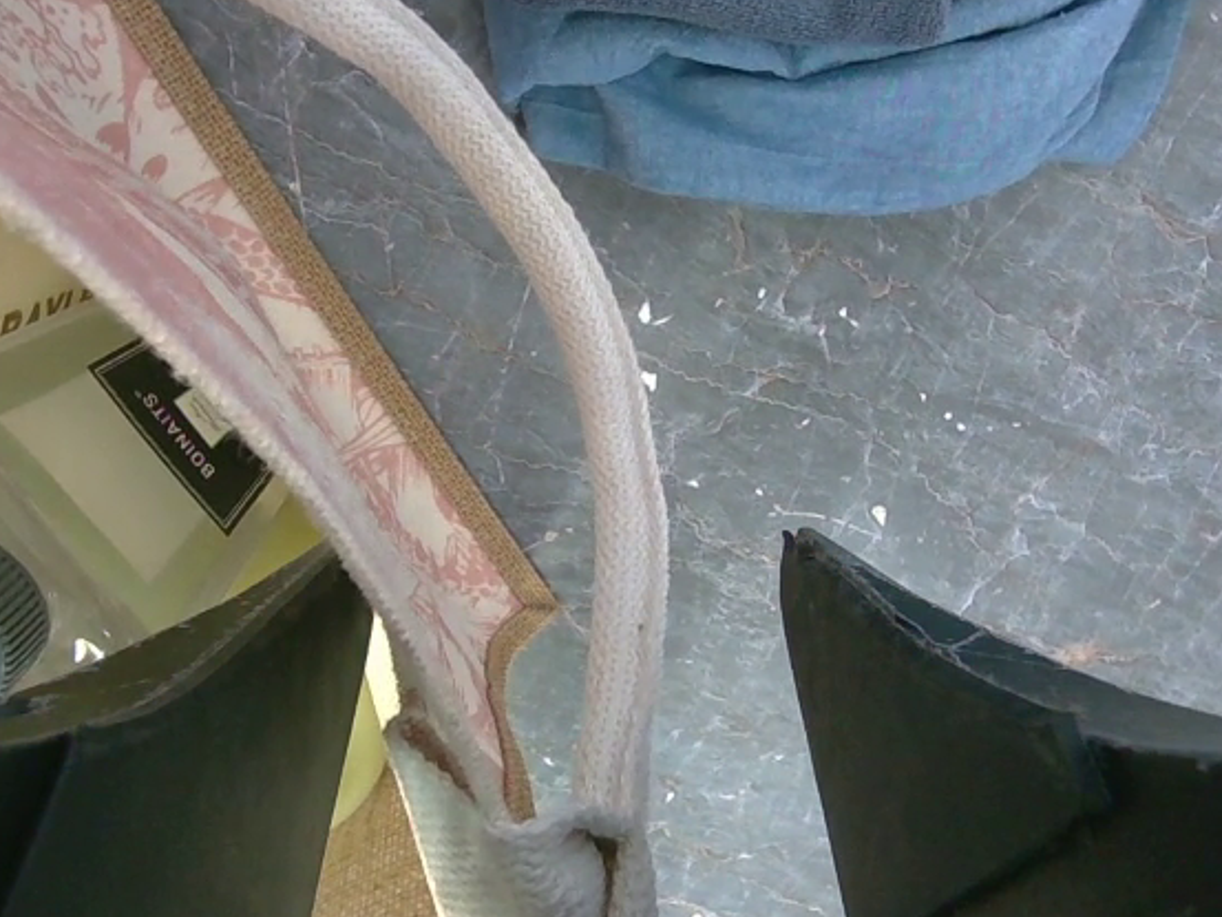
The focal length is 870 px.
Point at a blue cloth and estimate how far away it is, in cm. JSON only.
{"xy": [1050, 69], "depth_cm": 24.1}
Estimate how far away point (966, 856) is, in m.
0.079
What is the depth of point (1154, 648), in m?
0.377
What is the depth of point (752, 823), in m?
0.403
